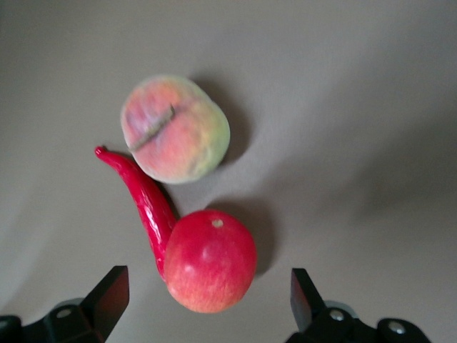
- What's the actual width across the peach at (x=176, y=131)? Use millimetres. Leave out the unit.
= 80
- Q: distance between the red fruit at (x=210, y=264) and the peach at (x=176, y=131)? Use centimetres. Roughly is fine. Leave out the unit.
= 9
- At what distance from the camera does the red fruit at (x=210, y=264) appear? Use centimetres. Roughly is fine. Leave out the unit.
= 19
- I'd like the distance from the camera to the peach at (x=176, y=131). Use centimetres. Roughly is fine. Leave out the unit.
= 19
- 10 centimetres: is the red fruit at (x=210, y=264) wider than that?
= no
